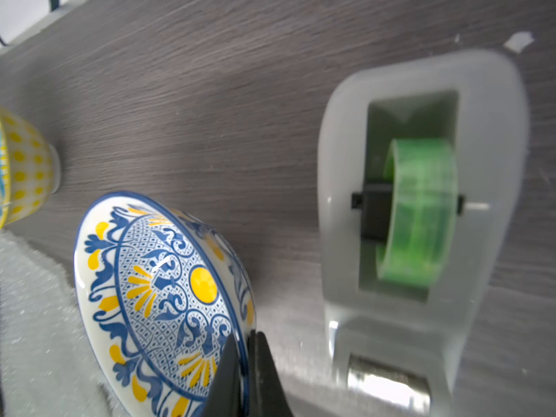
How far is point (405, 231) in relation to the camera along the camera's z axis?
72mm

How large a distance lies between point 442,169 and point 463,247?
0.03 metres

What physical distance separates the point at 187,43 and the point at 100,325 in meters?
0.19

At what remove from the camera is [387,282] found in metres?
0.10

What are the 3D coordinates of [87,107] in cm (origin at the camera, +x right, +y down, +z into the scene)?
(-19.0, -9.3, 21.1)

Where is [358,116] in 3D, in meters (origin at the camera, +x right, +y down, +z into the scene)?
(0.025, -0.028, 0.080)

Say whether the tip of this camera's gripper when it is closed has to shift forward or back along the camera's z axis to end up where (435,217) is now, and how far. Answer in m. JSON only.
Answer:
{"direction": "back", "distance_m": 0.024}

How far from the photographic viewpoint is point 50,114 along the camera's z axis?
9.36 inches

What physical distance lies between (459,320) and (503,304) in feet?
0.12

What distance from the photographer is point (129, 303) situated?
0.14m

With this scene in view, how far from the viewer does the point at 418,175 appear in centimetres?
6.9

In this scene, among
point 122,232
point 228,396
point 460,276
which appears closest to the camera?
point 228,396

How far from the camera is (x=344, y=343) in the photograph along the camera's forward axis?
0.341 feet

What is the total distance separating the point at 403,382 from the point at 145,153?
209 mm

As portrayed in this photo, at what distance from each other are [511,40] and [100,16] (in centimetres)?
28.9

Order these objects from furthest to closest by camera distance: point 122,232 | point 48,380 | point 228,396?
point 48,380, point 122,232, point 228,396

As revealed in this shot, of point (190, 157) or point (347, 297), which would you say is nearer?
point (347, 297)

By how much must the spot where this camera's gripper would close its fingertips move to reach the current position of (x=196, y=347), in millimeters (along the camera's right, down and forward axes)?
(-40, 29, 45)

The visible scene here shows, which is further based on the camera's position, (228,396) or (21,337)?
(21,337)

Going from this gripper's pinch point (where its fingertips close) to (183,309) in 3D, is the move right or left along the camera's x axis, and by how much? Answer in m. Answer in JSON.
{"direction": "left", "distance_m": 0.050}

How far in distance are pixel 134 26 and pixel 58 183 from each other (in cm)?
17.4

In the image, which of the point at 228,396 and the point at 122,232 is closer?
the point at 228,396

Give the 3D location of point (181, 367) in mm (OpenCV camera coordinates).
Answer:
(-60, 91, 137)

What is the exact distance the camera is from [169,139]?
0.17 m

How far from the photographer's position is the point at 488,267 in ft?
0.26

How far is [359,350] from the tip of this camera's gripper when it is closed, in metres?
0.04

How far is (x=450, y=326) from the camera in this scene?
0.09 meters
